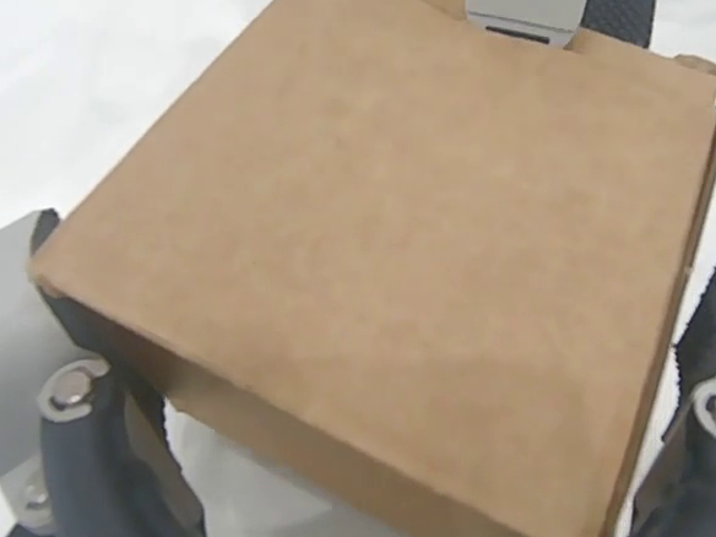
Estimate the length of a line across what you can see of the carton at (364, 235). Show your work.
Physical span ≈ 8.6 cm
Edges: (128, 152), (670, 343)
Apparent span = √((670 − 128)² + (343 − 152)²) = 575 px
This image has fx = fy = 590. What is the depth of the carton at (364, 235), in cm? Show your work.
Distance = focal length × physical span / apparent span = 590 × 8.6 / 575 = 8.8 cm
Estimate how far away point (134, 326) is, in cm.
7.8
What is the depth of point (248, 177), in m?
0.089
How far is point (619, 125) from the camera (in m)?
0.100
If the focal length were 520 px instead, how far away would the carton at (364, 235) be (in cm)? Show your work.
Distance = focal length × physical span / apparent span = 520 × 8.6 / 575 = 7.8 cm
